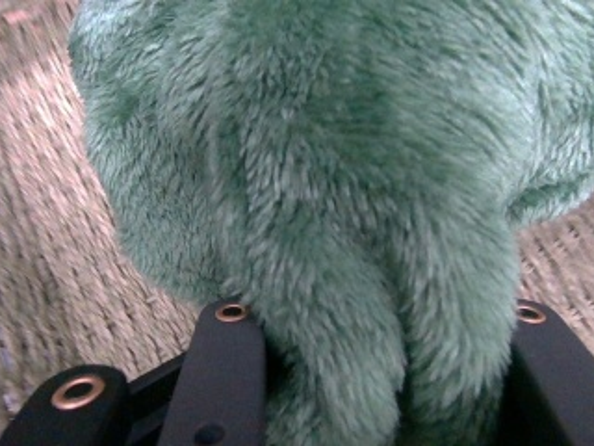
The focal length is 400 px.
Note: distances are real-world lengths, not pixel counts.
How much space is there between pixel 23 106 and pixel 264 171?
223mm

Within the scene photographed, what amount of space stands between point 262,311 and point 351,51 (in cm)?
4.8

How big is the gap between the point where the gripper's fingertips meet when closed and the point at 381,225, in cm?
4.7

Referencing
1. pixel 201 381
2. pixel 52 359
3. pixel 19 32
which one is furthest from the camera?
pixel 19 32

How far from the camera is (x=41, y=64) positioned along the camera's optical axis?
23.7 centimetres

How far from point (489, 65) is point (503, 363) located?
5.0 cm

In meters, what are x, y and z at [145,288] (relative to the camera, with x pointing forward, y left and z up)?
(0.196, 0.072, -0.031)

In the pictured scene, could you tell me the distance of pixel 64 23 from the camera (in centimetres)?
24.4

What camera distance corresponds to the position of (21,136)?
22.6 cm

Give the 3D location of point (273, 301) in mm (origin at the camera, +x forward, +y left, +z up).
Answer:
(71, 4, -14)

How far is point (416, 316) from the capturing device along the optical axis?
6.4 cm

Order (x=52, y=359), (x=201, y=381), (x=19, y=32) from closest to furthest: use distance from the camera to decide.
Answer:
(x=201, y=381), (x=52, y=359), (x=19, y=32)

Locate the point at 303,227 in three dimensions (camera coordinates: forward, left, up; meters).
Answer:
(0.069, -0.001, -0.001)

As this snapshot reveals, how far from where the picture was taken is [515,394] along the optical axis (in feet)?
0.203

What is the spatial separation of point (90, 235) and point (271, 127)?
170mm

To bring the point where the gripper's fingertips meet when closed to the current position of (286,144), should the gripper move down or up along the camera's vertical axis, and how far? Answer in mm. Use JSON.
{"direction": "up", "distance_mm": 21}

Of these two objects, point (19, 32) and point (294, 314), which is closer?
point (294, 314)

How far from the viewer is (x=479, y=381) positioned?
0.208ft

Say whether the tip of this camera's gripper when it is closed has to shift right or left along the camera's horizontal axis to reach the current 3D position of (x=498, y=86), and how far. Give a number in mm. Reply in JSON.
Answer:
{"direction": "right", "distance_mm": 19}

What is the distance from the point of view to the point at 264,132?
7.1 centimetres

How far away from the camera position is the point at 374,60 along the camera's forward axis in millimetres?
67

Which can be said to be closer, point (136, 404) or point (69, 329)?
point (136, 404)

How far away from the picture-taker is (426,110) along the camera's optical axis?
66mm

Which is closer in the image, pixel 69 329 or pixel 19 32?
pixel 69 329

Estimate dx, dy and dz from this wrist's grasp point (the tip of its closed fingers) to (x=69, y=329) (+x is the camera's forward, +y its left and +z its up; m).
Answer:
(0.080, 0.122, -0.042)

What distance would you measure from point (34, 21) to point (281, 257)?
263 mm
